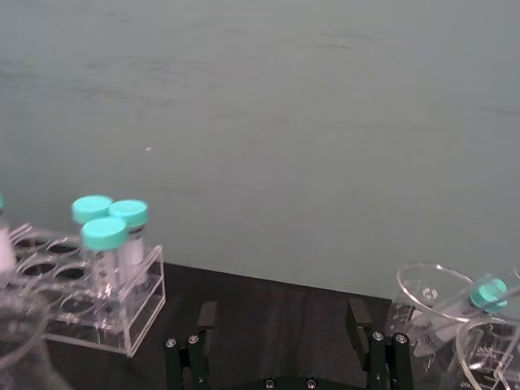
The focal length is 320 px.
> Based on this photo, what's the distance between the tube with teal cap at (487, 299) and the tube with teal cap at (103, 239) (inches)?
11.7 in.
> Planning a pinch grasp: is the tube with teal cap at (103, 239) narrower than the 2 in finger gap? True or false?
True.
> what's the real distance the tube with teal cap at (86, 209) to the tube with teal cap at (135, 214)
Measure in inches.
1.8 in.
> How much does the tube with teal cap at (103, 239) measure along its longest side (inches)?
2.7 in.
